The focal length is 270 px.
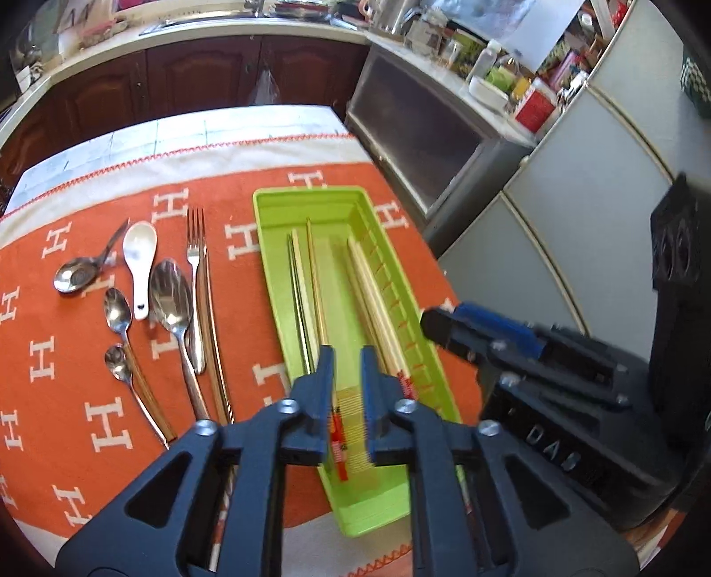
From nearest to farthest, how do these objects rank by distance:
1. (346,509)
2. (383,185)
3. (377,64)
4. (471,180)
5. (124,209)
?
(346,509) → (124,209) → (383,185) → (471,180) → (377,64)

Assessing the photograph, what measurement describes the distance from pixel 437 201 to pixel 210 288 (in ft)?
2.038

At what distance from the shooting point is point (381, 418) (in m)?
0.070

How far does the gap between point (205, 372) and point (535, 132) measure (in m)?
0.808

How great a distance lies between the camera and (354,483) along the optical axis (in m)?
0.180

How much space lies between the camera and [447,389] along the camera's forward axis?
0.197 metres

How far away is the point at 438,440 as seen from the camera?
0.059 metres

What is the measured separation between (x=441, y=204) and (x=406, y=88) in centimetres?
37.8

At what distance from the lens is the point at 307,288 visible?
0.845 feet

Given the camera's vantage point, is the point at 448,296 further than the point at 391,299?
Yes

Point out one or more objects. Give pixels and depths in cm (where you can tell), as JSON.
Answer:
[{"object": "orange cloth", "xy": [80, 354]}, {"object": "green tray", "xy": [271, 266]}, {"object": "red-ended chopstick", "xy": [317, 292], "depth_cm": 25.7}, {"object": "white ceramic spoon", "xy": [138, 261], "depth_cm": 20.8}, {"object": "fork", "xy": [196, 253], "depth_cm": 24.0}]

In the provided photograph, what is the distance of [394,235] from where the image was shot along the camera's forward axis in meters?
0.330

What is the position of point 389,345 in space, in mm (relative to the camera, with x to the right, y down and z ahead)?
(39, 61, 248)

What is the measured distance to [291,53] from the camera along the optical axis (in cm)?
65.8

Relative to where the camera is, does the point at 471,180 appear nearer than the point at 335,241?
No

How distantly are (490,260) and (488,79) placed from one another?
22.98 inches

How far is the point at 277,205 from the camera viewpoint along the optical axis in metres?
0.262

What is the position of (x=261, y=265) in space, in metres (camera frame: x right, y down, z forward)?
(-0.084, -0.014, 0.258)
